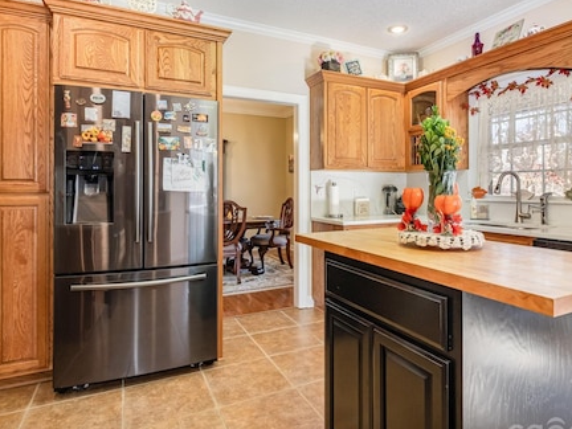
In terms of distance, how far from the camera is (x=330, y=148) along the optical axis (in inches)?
148

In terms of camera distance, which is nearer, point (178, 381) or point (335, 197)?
point (178, 381)

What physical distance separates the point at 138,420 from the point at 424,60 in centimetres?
426

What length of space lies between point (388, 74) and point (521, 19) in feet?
4.79

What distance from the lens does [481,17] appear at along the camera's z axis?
3320 millimetres

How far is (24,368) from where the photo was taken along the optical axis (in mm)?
2576

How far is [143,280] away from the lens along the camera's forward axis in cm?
254

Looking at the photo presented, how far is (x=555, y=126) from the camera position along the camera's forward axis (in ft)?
9.51

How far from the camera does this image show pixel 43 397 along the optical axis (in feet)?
8.22

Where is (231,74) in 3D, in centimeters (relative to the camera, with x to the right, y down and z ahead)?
(-51, -134, 361)

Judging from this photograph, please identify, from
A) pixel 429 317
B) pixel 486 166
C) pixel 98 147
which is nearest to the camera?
pixel 429 317

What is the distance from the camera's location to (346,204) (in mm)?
4196

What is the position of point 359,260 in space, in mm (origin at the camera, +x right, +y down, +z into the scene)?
(286, 172, 1444)

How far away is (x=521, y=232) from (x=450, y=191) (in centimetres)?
148

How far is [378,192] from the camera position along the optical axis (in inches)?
172

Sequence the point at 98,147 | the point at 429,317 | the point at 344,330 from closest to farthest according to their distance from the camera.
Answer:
1. the point at 429,317
2. the point at 344,330
3. the point at 98,147

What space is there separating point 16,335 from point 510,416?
2.72m

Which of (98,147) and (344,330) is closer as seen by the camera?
(344,330)

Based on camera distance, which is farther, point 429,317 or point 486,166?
point 486,166

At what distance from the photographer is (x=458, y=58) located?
366 cm

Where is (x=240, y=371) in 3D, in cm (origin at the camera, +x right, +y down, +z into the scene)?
(-30, 107, 273)

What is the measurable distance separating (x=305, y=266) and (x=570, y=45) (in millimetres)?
2957

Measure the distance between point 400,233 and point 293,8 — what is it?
256 cm
